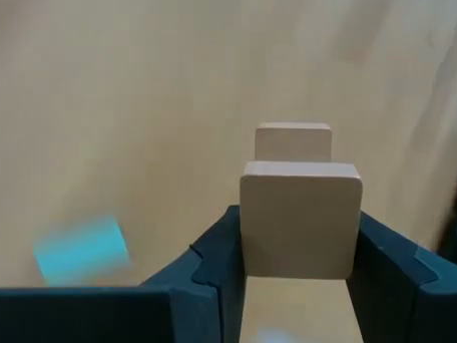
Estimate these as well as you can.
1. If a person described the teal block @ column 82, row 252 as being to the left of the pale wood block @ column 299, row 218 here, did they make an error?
No.
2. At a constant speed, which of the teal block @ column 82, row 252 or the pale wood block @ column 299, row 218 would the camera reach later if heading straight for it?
The teal block.
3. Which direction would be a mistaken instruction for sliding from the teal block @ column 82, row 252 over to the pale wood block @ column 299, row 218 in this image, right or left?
Left.
